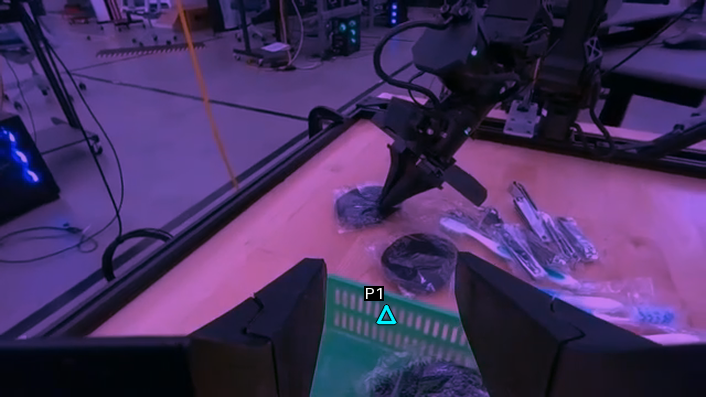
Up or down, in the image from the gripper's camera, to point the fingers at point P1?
down
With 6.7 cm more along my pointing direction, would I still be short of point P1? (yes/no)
yes
